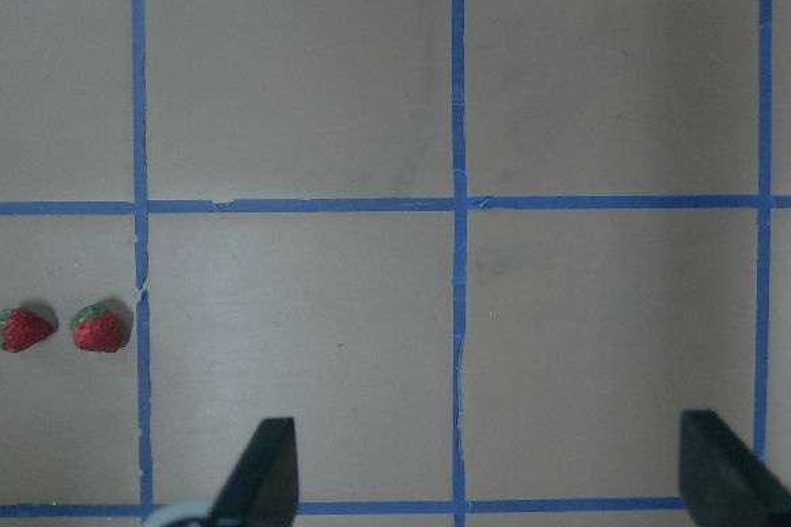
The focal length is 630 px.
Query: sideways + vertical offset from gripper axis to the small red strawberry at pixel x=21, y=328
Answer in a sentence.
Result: It's 319 millimeters to the left and 66 millimeters down.
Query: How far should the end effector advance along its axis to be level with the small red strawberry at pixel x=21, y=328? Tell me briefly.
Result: 292 millimeters more.
